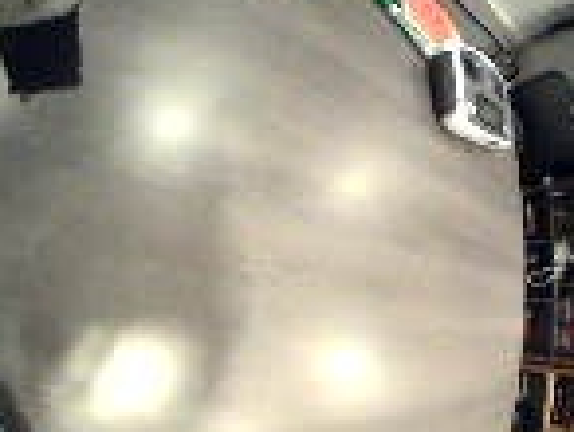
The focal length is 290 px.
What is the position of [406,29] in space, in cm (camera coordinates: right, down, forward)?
(16.2, -29.0, 38.7)

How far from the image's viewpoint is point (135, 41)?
23.3 centimetres

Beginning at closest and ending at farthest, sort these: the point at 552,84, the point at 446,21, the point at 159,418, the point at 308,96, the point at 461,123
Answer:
the point at 159,418
the point at 308,96
the point at 461,123
the point at 446,21
the point at 552,84

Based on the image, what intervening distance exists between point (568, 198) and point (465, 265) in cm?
198.9

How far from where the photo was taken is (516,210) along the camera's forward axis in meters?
0.448

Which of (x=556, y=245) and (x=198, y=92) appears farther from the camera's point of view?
(x=556, y=245)

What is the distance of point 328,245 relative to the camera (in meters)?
0.266

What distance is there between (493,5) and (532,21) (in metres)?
0.277

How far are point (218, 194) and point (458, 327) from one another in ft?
1.060

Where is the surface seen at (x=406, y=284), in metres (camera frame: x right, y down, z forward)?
(0.128, 0.074, 0.295)

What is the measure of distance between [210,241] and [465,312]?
32.7 centimetres

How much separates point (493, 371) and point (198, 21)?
0.581 m

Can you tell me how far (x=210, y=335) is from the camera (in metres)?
0.210

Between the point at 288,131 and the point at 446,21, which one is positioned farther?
the point at 446,21

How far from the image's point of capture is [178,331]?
0.664ft

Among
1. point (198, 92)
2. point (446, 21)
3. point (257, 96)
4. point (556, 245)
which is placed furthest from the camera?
point (556, 245)

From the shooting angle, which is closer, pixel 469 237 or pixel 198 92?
pixel 198 92

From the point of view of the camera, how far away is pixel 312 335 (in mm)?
240

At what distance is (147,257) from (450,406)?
1.233ft

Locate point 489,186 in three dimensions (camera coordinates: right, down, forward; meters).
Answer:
(0.328, -0.060, 0.414)

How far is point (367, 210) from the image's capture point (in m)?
0.293

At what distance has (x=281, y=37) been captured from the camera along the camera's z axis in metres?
0.295

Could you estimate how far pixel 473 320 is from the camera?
0.333m
